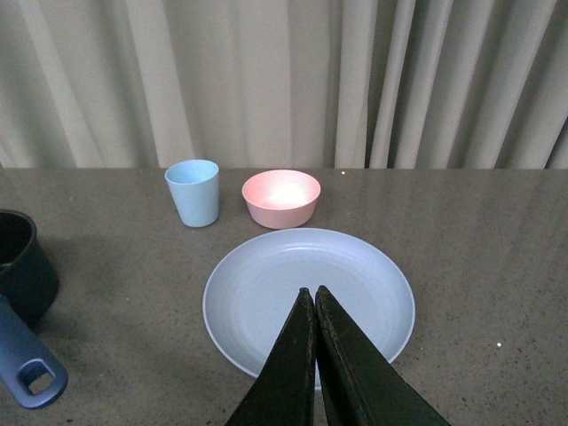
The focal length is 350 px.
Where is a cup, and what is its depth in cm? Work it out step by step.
Pixel: (200, 199)
Edges: (192, 160), (192, 226)
Size in pixels = 226 - 160 = 66 px
Real size ≈ 10.2 cm
Depth = focal length * real size / size in pixels = 350 * 10.2 / 66 = 54.1 cm
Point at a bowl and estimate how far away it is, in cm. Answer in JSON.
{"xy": [280, 197], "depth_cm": 58.4}
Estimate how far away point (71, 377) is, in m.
0.34
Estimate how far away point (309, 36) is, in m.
0.57
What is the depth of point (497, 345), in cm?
35.9
